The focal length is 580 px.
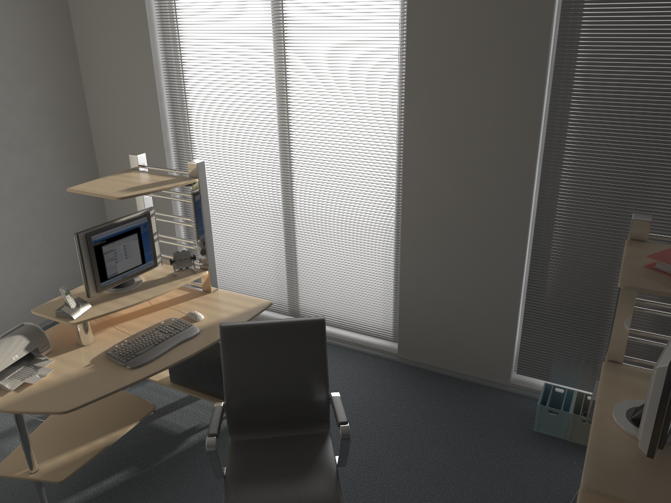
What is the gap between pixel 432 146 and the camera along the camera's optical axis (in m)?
3.54

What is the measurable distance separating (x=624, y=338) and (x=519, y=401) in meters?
1.36

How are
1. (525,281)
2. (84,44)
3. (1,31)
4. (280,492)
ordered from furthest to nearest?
(84,44), (1,31), (525,281), (280,492)

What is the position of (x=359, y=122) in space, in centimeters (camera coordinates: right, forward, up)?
(16, 378, 84)

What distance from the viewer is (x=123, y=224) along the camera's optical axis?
3.25 m

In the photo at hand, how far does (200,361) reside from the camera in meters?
3.57

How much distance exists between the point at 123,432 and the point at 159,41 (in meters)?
2.80

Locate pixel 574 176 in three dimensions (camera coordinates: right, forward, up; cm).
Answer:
(135, 328, 42)

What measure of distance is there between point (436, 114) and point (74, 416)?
271 cm

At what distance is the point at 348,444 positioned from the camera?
2.39 m

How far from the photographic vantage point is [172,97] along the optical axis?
4429 millimetres

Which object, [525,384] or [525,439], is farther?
[525,384]

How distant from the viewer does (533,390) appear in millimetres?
3801

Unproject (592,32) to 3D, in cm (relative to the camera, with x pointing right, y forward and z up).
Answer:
(132, 299, 113)

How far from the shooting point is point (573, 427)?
3372 millimetres

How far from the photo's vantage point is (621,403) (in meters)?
2.31

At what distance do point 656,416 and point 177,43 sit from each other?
12.9 feet

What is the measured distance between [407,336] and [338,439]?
0.97 m

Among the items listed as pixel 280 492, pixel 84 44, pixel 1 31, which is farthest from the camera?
pixel 84 44

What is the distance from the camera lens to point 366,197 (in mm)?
3944

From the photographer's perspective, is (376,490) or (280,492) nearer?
(280,492)

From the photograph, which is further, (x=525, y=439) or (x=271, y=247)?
(x=271, y=247)

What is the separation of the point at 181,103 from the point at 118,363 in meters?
2.25
